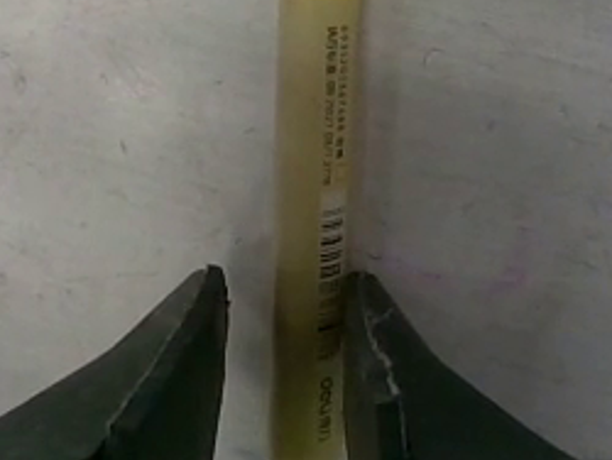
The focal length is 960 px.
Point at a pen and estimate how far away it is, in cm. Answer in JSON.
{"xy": [319, 79], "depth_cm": 13.4}
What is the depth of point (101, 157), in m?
0.160
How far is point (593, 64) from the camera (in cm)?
12.6
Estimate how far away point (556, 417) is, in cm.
14.4
